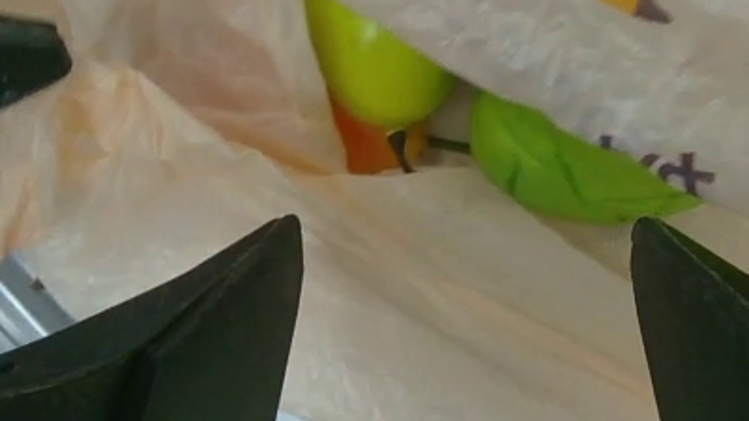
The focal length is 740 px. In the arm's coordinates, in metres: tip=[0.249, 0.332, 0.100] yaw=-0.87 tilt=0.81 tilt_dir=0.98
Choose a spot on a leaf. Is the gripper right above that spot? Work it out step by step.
Leaf: pixel (570, 165)
Going straight down, the gripper lands at: (505, 207)
Offset right in the picture ≈ 0.017 m
Offset up in the picture ≈ 0.011 m
Picture right, in the arm's axes = (cos(yaw), sin(yaw)) = (cos(-0.87), sin(-0.87)) = (0.645, -0.764)
Picture up, in the arm's axes = (-sin(yaw), cos(yaw)) = (0.764, 0.645)
Move = offset right × picture right + offset up × picture up = 0.017 × (0.645, -0.764) + 0.011 × (0.764, 0.645) = (0.019, -0.006) m
Goal = tip + move = (0.249, 0.332) + (0.019, -0.006) = (0.268, 0.326) m
Length of the move = √(0.019² + (-0.006)²) = 0.01992 m
Lined up (within 0.02 m)? 0.01992 < 0.02, so yes
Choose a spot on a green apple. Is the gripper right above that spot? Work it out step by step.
Green apple: pixel (373, 62)
Going straight down, the gripper lands at: (505, 207)
Offset right in the picture ≈ -0.031 m
Offset up in the picture ≈ 0.035 m
Picture right, in the arm's axes = (cos(yaw), sin(yaw)) = (cos(-0.87), sin(-0.87)) = (0.645, -0.764)
Picture up, in the arm's axes = (-sin(yaw), cos(yaw)) = (0.764, 0.645)
Move = offset right × picture right + offset up × picture up = -0.031 × (0.645, -0.764) + 0.035 × (0.764, 0.645) = (0.007, 0.046) m
Goal = tip + move = (0.249, 0.332) + (0.007, 0.046) = (0.256, 0.378) m
Length of the move = √(0.007² + 0.046²) = 0.047 m
Lined up (within 0.02 m)? 0.047 ≥ 0.02, so no
